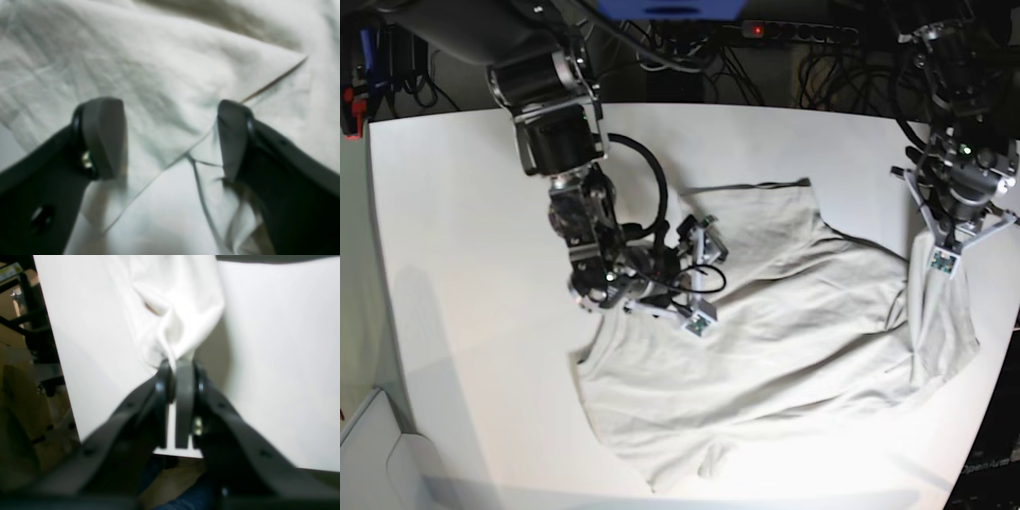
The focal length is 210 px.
### Give the depth of the table at column 311, row 380 relative to the camera.
(A) 166 mm
(B) 267 mm
A

### In this image, which is closer: the spot at pixel column 159, row 396 or the spot at pixel column 326, row 465?
(A) the spot at pixel column 159, row 396
(B) the spot at pixel column 326, row 465
A

### Please determine how far apart the spot at pixel column 159, row 396 and the spot at pixel column 242, row 330 are.
(A) 31 mm
(B) 128 mm
(C) 63 mm
B

### How far is the table at column 311, row 380 to the spot at pixel column 98, row 313?
(A) 509 mm
(B) 254 mm
B

### Tell me the distance between the spot at pixel column 106, row 456 and the spot at pixel column 121, row 329.
(A) 424 mm
(B) 801 mm
(C) 225 mm
(D) 1510 mm
C

### Depth estimate for the spot at pixel column 246, row 446, please.
(A) 64 mm
(B) 34 mm
A

